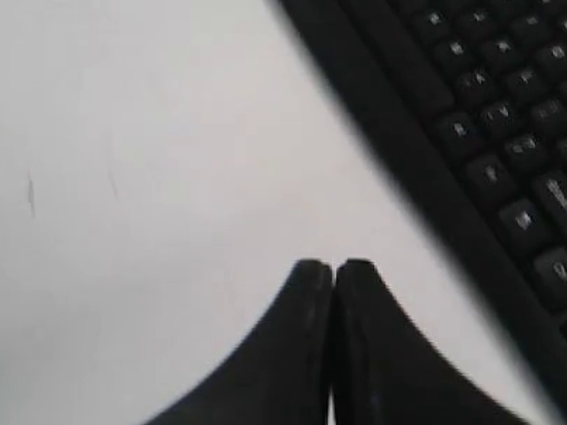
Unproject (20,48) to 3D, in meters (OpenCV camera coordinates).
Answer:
(-0.123, -0.077, 0.329)

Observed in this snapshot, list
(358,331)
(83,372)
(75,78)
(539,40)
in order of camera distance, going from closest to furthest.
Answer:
(358,331), (83,372), (539,40), (75,78)

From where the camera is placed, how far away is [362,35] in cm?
31.2

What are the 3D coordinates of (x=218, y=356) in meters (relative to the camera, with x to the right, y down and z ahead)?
(-0.024, 0.055, 0.274)

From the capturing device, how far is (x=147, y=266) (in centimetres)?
28.8

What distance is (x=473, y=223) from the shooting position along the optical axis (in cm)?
27.3

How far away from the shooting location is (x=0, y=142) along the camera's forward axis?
1.020ft

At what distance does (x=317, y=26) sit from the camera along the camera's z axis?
1.040 feet

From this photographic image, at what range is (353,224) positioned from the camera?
0.29 meters

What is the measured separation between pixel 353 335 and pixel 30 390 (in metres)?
0.21

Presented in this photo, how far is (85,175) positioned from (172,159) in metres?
0.04

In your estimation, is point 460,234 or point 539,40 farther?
point 539,40

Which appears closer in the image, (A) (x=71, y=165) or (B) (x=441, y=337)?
(B) (x=441, y=337)

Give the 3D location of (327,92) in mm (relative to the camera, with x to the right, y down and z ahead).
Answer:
(20, -56, 317)

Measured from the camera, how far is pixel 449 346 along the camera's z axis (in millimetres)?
272

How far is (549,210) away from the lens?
0.27m

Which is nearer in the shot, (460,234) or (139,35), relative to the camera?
(460,234)

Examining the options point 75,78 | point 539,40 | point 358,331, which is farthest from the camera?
point 75,78

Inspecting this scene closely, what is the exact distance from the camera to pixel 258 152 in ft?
1.00

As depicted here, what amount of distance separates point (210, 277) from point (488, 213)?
0.376ft

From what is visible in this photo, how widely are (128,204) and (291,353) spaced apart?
0.23 metres

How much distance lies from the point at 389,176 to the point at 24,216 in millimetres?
154

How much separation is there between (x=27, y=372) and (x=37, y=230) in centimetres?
5.7
